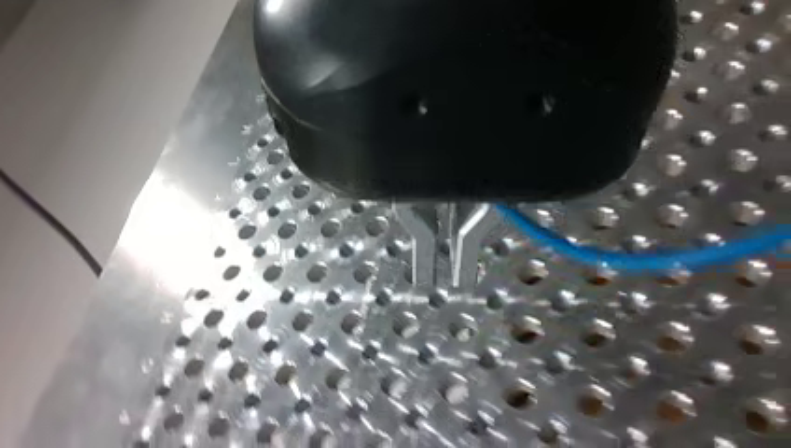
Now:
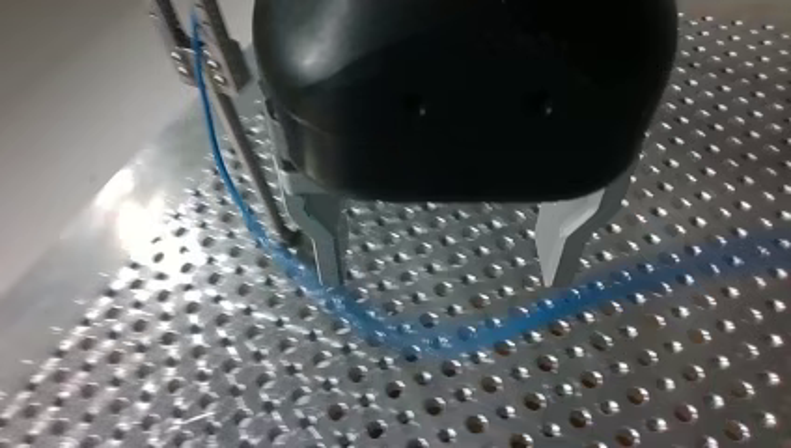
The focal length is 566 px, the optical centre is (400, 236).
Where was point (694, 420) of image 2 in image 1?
out of view
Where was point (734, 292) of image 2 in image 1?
out of view
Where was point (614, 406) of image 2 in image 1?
out of view
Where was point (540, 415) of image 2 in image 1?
out of view
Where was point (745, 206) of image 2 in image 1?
out of view
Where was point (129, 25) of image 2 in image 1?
out of view
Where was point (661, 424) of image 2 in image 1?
out of view
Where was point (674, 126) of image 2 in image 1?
out of view
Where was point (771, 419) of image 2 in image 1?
out of view
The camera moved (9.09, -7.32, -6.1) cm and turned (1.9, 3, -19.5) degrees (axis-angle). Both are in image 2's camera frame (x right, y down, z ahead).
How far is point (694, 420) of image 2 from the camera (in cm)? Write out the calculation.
Same point in image 1: out of view, so can't triangulate
Depth ≈ 24.1 cm
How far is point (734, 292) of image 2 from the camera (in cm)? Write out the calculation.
Same point in image 1: out of view, so can't triangulate
Depth ≈ 27.8 cm
